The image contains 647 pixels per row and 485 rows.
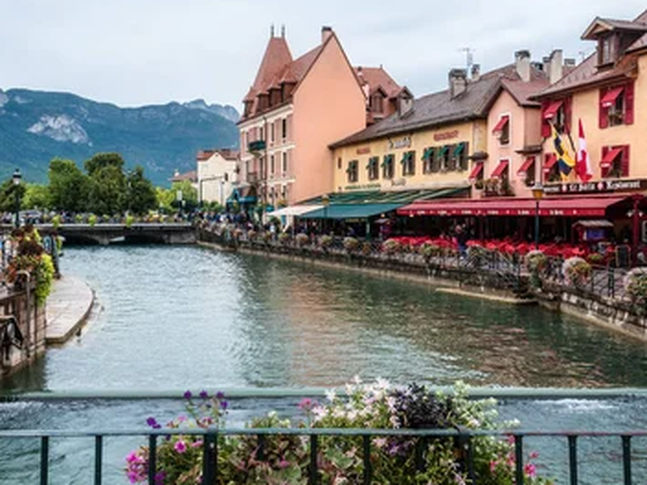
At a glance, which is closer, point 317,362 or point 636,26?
point 317,362

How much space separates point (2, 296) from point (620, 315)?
16920mm

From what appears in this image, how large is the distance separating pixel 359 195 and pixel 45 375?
158 ft

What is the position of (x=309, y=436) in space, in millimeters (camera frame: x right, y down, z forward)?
(-60, 853, 3779)

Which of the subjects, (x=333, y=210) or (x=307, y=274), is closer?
(x=307, y=274)

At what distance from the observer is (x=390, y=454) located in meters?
3.83

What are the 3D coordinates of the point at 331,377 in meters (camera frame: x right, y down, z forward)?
(0.18, 2.95, 18.78)

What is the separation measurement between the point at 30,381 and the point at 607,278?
17921mm

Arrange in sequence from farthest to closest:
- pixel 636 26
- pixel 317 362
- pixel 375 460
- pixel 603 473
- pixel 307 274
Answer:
pixel 307 274 > pixel 636 26 > pixel 317 362 > pixel 603 473 > pixel 375 460

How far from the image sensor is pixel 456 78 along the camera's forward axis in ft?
194

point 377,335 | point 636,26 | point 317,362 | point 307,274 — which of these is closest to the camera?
point 317,362

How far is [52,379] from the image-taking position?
61.2 ft

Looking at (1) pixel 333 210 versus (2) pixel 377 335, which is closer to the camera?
(2) pixel 377 335

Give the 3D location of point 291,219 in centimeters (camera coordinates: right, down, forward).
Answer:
(-282, -200, 7601)

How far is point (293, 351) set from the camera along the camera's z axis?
22.2 metres

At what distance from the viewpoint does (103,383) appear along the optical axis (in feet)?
59.8

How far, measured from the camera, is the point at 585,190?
3966 centimetres

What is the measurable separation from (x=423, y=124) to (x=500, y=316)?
30259mm

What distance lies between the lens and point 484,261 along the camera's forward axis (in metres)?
37.9

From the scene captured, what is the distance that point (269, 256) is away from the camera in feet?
212

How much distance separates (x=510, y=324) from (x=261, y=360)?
964 centimetres

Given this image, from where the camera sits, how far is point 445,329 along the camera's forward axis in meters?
26.0

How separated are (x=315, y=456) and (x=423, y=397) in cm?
62
